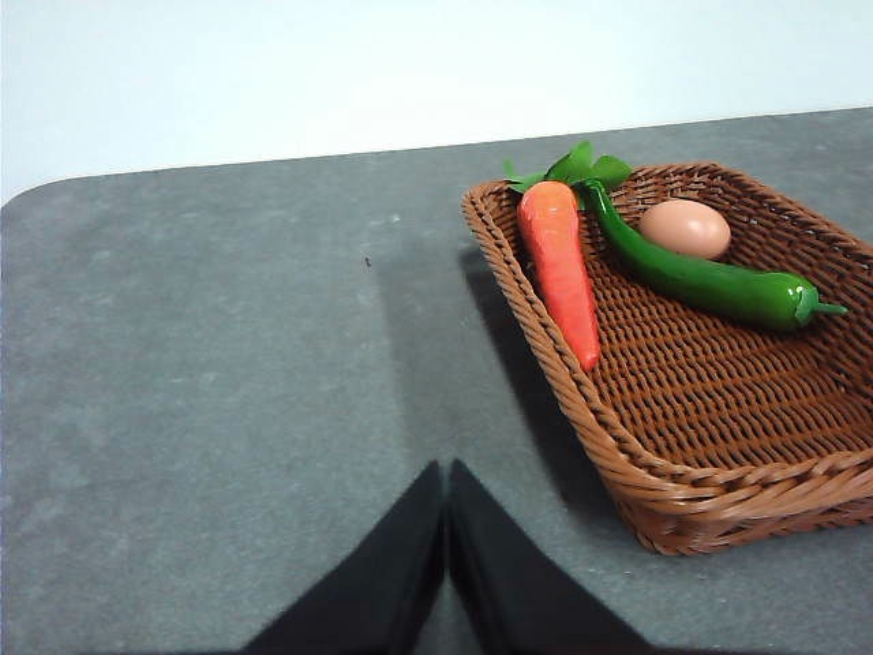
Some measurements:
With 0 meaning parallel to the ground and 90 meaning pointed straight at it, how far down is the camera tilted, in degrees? 33 degrees
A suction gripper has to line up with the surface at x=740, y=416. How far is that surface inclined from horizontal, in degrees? 0 degrees
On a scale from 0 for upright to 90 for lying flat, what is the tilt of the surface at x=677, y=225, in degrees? 52 degrees
